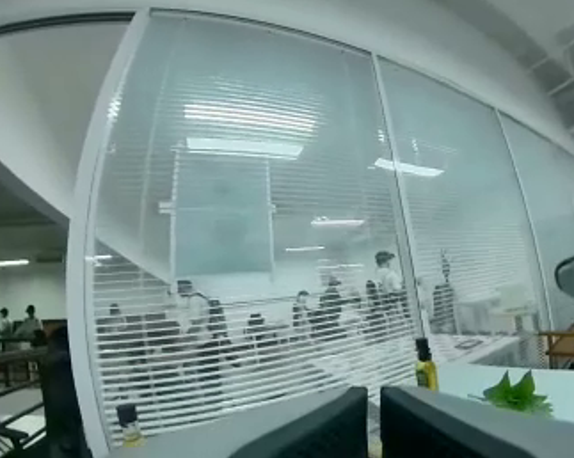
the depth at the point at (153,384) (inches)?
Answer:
26 in
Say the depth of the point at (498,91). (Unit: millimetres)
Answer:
1550 mm
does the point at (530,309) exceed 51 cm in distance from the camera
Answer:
yep
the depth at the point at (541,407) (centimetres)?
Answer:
29 cm
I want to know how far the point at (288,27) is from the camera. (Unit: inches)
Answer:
44 in
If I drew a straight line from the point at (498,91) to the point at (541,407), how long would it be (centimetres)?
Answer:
223 cm
